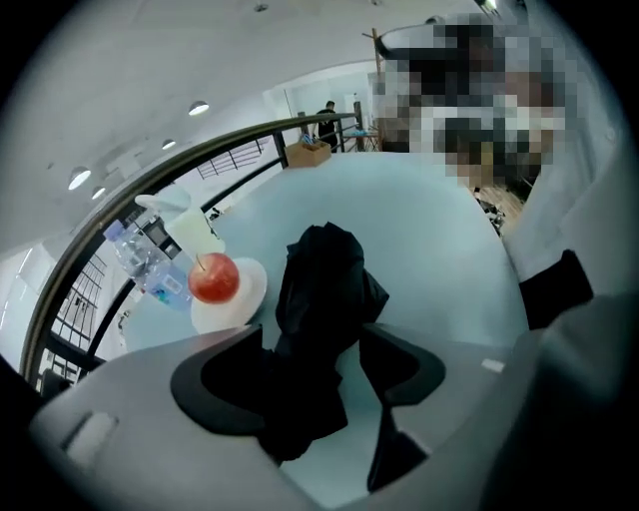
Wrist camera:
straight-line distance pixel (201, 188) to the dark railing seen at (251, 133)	891 cm
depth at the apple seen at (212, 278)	19 cm
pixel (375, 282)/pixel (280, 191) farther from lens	Pixel (280, 191)
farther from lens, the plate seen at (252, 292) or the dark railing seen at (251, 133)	The dark railing
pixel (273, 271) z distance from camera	28 cm
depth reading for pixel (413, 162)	59 cm
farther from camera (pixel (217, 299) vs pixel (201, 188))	Pixel (201, 188)
